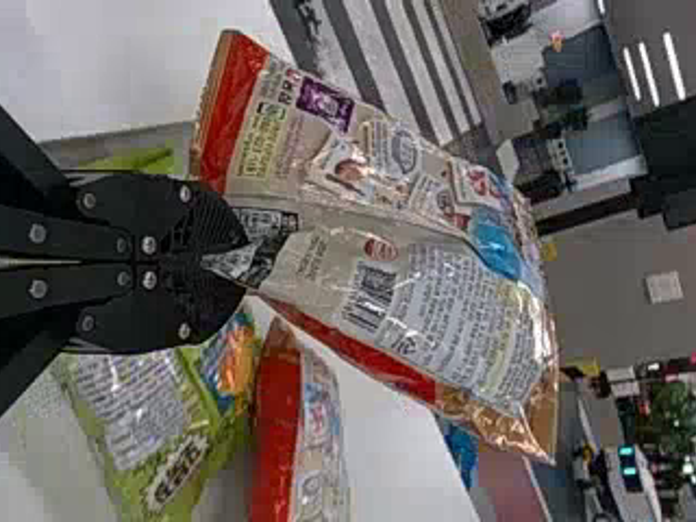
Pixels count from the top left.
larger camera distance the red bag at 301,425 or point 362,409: point 362,409
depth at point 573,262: 198.0 centimeters
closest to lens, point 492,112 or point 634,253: point 634,253
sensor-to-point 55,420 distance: 27.5 centimeters
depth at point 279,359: 38.4 centimeters
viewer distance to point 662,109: 120.9 centimeters
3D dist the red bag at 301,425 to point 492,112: 666.3 centimeters
